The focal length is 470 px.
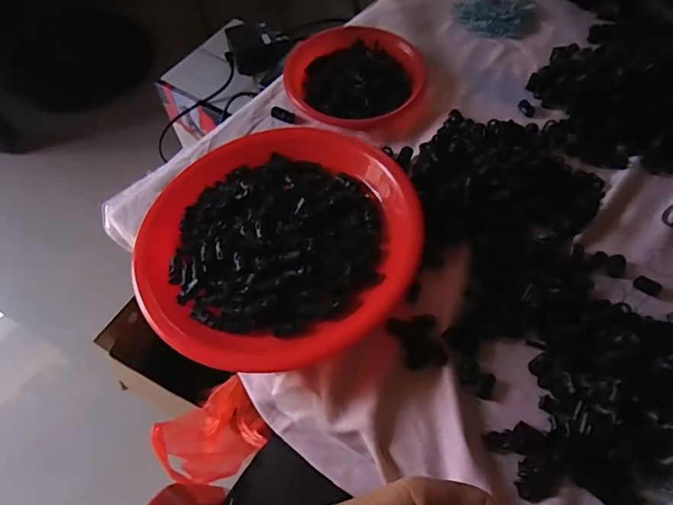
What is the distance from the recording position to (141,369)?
74.6 centimetres

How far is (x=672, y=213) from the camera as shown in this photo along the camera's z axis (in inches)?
17.73

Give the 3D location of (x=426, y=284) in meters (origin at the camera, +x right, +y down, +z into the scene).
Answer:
(0.083, 0.030, 0.428)

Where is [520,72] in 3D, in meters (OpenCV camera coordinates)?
(0.221, -0.217, 0.563)

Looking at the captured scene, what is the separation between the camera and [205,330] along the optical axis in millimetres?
391

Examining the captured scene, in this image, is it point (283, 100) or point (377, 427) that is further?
point (283, 100)

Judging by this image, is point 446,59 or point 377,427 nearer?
point 377,427

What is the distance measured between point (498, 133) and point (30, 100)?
1334 mm

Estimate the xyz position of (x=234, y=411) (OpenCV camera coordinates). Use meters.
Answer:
(-0.143, 0.223, 0.655)

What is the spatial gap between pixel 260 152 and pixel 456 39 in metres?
0.304

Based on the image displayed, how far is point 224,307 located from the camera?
0.402m

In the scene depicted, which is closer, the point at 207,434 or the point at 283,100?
the point at 283,100

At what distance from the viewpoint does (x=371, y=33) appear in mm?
574

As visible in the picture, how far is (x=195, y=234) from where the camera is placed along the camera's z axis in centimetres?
44.8

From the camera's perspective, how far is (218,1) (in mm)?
1169

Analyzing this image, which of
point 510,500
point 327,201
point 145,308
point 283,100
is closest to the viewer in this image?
point 510,500

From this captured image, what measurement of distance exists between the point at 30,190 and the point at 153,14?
33.45 inches

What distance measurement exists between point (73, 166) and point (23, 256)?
499 millimetres

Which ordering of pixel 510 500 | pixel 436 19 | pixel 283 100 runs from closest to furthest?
pixel 510 500 → pixel 283 100 → pixel 436 19

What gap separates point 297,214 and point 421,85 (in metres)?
0.226

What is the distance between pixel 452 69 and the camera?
56.6 centimetres

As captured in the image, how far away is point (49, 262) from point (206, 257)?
2.180 meters

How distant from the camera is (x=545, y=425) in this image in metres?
0.363
